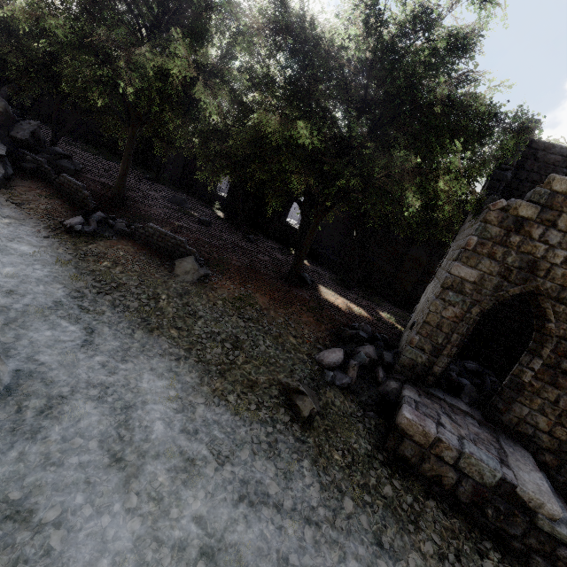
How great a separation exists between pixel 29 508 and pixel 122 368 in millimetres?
2909

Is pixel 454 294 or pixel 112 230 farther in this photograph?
pixel 112 230

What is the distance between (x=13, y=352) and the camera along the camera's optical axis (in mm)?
6215

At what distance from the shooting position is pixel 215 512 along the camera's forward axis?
16.6ft

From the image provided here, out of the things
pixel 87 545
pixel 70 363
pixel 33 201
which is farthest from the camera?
pixel 33 201

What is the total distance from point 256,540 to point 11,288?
8697 millimetres

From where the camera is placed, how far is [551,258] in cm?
746

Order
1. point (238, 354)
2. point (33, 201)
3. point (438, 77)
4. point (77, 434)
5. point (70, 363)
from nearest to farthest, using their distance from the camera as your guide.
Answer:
1. point (77, 434)
2. point (70, 363)
3. point (238, 354)
4. point (438, 77)
5. point (33, 201)

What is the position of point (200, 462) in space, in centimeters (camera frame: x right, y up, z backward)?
(-165, -358, -566)

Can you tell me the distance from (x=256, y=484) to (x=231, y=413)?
1.61m

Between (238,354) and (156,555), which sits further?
(238,354)

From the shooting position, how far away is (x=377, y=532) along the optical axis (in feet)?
18.9

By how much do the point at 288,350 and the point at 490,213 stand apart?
23.5 feet

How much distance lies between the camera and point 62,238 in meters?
10.4

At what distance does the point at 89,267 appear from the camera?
963 centimetres

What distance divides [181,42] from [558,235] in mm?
12583

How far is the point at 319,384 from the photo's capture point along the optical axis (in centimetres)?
863

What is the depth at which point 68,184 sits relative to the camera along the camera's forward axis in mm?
13094

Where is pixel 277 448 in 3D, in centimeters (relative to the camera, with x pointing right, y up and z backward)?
(-13, -377, -648)

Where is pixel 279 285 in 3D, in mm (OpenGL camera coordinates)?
(-181, -100, -12836)

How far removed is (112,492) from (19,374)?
10.7 ft

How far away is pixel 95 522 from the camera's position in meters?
4.39

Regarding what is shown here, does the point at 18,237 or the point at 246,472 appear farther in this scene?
the point at 18,237
